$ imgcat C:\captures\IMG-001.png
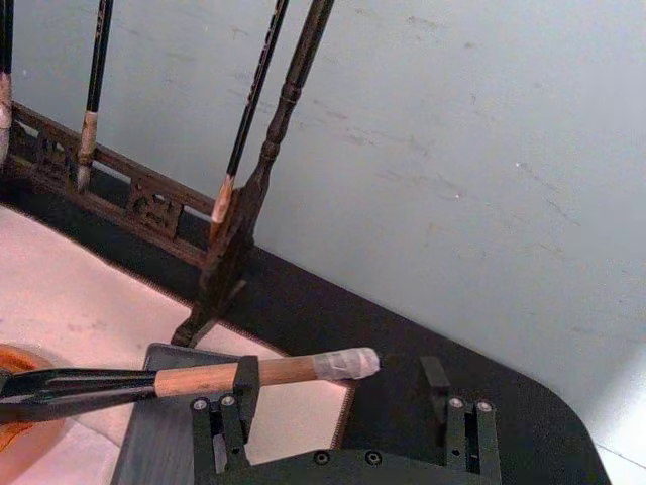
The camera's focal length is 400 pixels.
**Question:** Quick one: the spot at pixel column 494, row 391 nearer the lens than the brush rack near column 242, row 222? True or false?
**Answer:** false

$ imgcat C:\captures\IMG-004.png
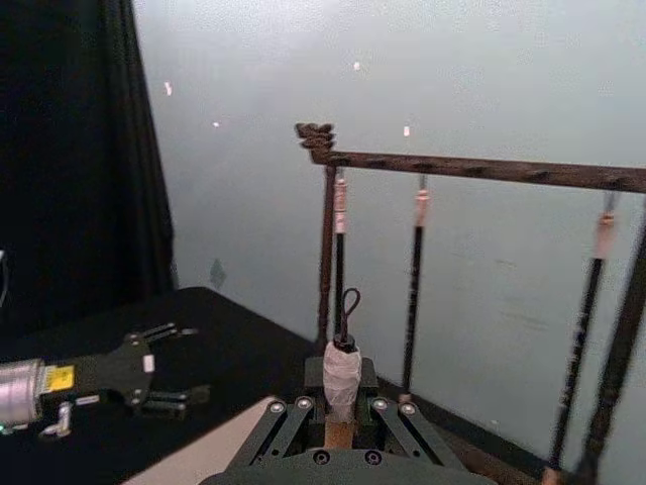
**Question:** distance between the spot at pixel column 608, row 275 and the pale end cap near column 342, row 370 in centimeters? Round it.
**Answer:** 35

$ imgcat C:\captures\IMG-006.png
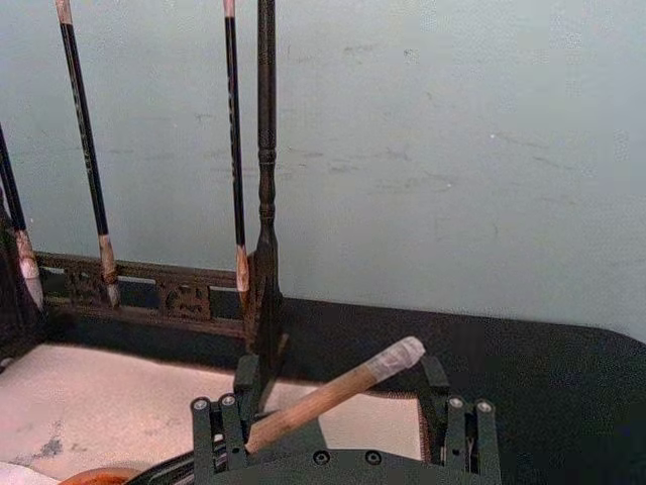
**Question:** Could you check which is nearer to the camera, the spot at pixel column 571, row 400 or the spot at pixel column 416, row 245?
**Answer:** spot at pixel column 571, row 400

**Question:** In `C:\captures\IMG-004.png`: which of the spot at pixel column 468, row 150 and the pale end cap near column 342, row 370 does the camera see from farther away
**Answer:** spot at pixel column 468, row 150

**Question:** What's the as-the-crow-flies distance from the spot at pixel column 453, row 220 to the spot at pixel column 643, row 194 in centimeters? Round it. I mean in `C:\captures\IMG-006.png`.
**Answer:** 18

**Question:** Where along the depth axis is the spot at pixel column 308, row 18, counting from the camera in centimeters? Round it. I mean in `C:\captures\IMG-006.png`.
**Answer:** 39

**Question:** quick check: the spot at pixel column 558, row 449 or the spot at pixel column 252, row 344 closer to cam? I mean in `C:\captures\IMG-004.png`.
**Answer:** spot at pixel column 558, row 449

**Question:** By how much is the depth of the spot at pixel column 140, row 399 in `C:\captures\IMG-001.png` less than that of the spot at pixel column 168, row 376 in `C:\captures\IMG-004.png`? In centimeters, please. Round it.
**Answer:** 41

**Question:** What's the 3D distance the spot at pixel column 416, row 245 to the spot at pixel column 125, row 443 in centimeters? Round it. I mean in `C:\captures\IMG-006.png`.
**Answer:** 34

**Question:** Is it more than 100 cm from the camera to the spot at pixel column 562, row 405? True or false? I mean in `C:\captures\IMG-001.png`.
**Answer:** false

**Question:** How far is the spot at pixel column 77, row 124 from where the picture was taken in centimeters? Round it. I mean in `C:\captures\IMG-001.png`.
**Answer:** 51

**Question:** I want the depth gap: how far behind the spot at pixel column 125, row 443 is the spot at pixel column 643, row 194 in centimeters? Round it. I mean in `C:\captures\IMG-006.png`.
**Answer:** 10

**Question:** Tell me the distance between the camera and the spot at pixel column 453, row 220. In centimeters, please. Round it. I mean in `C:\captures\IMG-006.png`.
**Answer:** 44

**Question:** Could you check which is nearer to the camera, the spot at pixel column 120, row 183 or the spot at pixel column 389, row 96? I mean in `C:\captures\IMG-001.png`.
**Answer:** spot at pixel column 389, row 96

